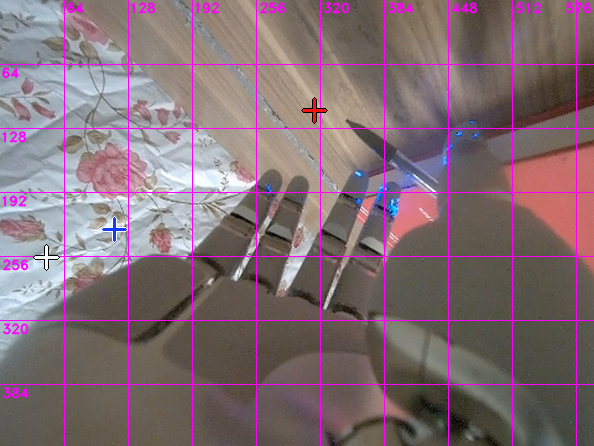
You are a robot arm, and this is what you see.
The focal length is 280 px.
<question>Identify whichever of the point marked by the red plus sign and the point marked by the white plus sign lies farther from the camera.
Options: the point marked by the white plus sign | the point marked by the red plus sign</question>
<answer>the point marked by the white plus sign</answer>
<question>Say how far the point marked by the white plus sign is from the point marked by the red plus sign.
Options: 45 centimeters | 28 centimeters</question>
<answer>45 centimeters</answer>
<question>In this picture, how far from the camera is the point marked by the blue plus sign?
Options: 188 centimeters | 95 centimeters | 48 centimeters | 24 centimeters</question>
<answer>48 centimeters</answer>
